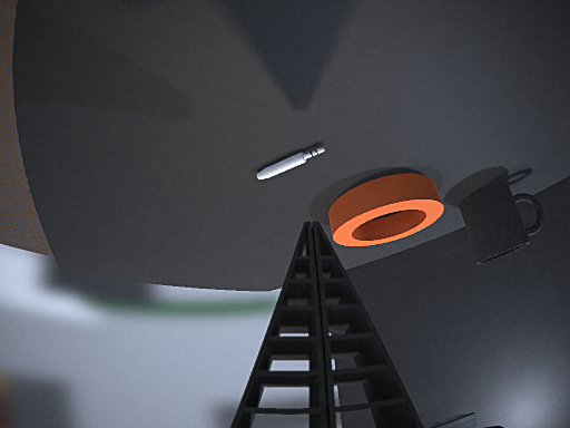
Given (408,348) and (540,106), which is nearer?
(540,106)

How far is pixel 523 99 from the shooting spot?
0.355 ft

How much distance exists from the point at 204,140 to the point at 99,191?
0.337 feet

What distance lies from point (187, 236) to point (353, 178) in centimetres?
18.0

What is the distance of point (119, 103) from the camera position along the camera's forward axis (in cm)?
9.8

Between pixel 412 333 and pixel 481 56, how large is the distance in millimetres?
726

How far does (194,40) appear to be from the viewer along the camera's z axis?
0.261 feet

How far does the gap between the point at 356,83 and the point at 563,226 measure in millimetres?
696

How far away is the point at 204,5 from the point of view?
6.7cm

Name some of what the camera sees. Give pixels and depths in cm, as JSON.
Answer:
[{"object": "mug", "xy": [497, 221], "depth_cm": 20.9}, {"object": "plug", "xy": [288, 163], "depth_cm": 15.5}]

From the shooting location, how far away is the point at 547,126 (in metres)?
0.129

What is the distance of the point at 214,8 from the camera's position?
0.069m

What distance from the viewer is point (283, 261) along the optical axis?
39.6cm

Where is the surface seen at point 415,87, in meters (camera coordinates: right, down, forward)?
(0.068, -0.066, 0.110)

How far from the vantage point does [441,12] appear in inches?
2.73

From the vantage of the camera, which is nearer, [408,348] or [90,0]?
[90,0]

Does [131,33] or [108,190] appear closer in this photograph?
[131,33]

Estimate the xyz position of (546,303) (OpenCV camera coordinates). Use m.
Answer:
(0.626, 0.215, 0.357)
